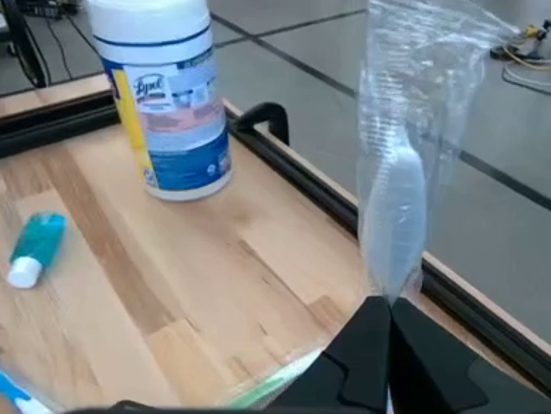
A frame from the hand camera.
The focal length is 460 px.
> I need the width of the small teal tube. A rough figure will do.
39mm
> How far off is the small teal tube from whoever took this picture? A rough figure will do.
451mm
